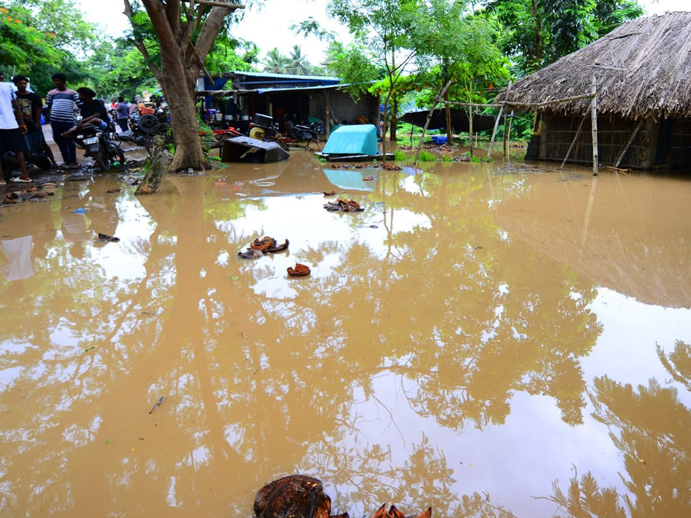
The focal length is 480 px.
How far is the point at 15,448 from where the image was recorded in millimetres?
2018

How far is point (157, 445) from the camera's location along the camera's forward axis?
6.68 ft

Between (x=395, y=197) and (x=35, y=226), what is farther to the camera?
(x=395, y=197)

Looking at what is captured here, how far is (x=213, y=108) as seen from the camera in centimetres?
2255

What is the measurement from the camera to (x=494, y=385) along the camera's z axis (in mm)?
2518

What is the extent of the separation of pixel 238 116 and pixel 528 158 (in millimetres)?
11893

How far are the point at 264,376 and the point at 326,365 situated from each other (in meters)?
0.36

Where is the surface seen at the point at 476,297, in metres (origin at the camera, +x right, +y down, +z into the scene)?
(1.01, 0.29, 3.65)

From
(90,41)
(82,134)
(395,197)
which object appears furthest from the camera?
(90,41)

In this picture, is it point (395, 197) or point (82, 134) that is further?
point (82, 134)

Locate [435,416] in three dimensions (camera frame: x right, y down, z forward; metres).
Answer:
(0.43, 0.76, 2.27)

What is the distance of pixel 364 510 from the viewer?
1744 mm

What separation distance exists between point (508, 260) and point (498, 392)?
222 cm

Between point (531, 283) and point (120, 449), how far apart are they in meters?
3.18

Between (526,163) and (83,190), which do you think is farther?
(526,163)

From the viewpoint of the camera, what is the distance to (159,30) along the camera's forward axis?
7.86 meters

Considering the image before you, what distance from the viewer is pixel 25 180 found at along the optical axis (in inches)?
324

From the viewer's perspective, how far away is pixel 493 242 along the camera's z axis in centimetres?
505

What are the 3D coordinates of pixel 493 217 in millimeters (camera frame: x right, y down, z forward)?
(1940, -546, 6215)

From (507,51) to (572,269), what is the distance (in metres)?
15.4

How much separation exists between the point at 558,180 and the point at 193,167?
7.54m

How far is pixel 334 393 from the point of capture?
244cm

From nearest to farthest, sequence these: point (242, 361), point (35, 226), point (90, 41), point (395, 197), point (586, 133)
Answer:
point (242, 361) < point (35, 226) < point (395, 197) < point (586, 133) < point (90, 41)
